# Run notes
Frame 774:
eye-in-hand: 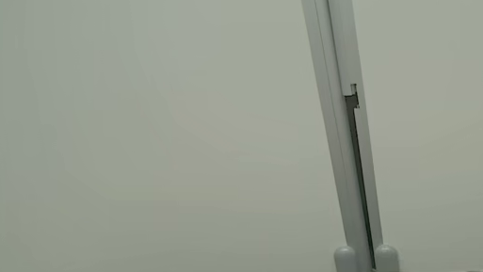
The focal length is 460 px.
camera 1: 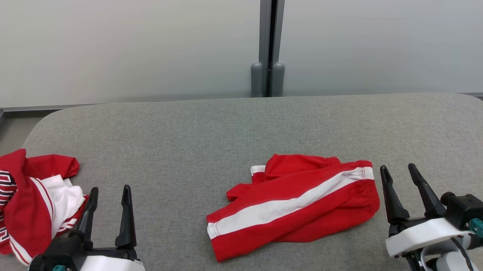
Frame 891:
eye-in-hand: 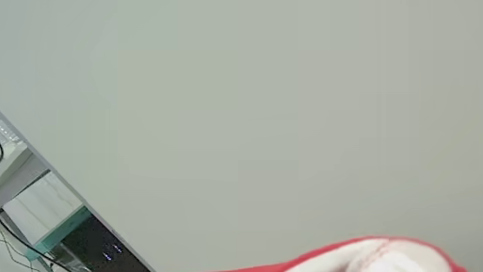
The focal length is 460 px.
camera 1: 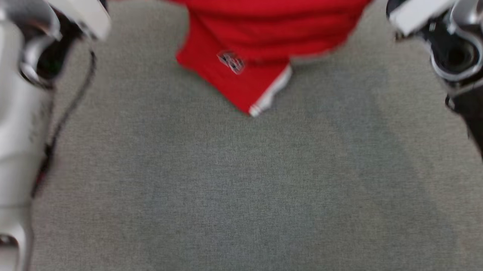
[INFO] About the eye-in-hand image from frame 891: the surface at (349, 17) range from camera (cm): 49
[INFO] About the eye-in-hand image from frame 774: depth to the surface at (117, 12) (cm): 78
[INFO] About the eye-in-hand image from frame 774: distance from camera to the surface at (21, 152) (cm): 91
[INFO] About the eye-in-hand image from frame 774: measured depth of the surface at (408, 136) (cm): 65
